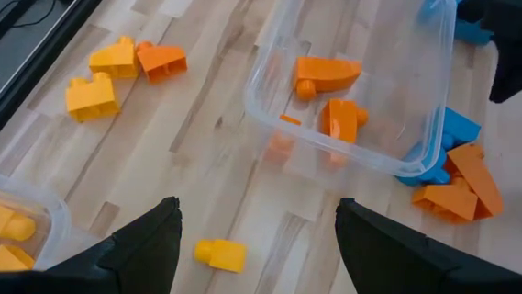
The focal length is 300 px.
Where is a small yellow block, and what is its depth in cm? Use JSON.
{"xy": [221, 253], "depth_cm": 34.0}
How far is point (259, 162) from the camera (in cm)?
41.4
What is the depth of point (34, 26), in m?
1.512
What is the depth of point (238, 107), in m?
0.443
